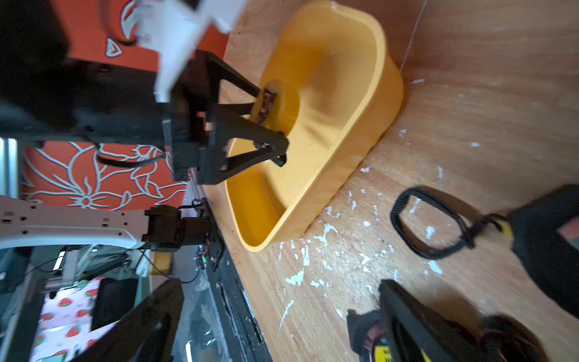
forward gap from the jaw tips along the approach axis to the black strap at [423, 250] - 5.5 centimeters.
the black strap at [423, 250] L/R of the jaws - Right.
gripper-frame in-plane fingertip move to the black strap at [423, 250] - 10.8 centimeters right; 3.1 centimeters down.
